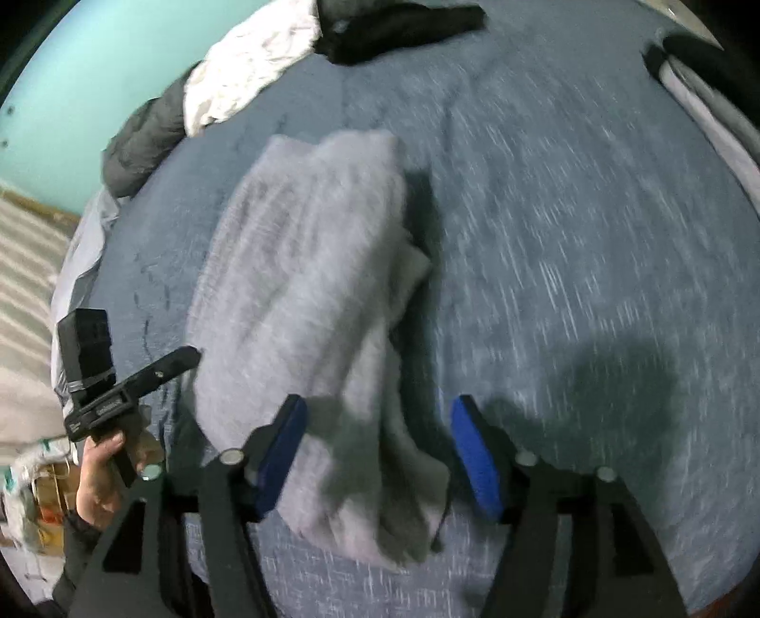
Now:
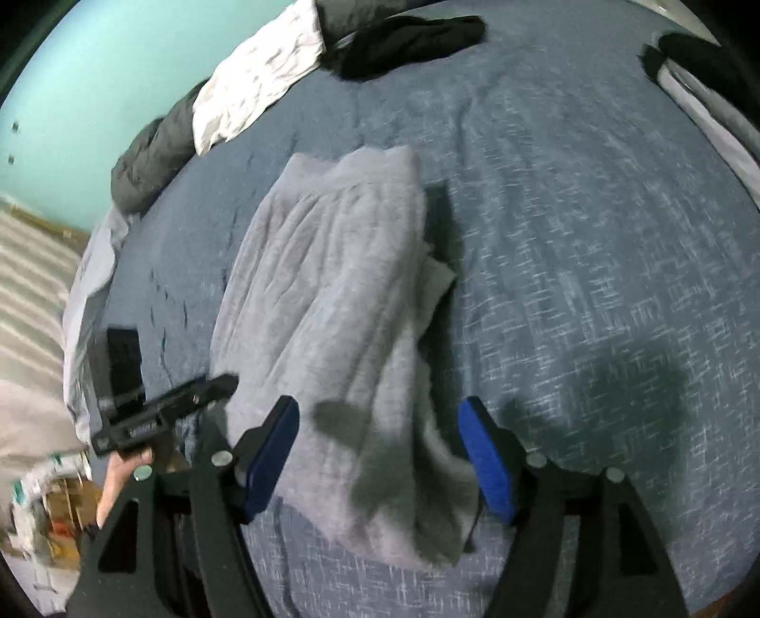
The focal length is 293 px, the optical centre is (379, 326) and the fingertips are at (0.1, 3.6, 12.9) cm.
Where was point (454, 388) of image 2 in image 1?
[425, 379]
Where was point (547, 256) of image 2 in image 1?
[530, 247]
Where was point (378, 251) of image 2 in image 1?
[354, 237]
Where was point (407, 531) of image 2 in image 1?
[372, 526]
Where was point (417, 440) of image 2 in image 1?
[383, 433]
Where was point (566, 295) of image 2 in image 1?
[548, 288]
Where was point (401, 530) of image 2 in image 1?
[366, 525]
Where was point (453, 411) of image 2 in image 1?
[424, 403]
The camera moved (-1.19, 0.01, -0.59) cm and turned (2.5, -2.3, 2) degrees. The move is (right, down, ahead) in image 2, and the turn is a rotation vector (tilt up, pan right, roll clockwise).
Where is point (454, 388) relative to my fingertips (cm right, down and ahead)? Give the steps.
In image 1: (425, 379)
Lens distortion: too large to triangulate
Depth ≈ 19.1 cm
Right of the camera ≈ 5.1 cm
Down from the camera ≈ 4.2 cm
From the fingertips = (right, down, depth) − fingertips = (5.1, 4.2, 19.1) − (0.1, 3.6, 12.9) = (5.0, 0.6, 6.2) cm
Between the fingers? no
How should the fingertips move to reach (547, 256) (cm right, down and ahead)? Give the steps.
In image 1: (530, 247)
Lens distortion: too large to triangulate
Depth ≈ 18.4 cm
Right of the camera ≈ 12.3 cm
Down from the camera ≈ -5.1 cm
From the fingertips = (right, down, depth) − fingertips = (12.3, -5.1, 18.4) − (0.1, 3.6, 12.9) = (12.2, -8.7, 5.5) cm
Between the fingers? no
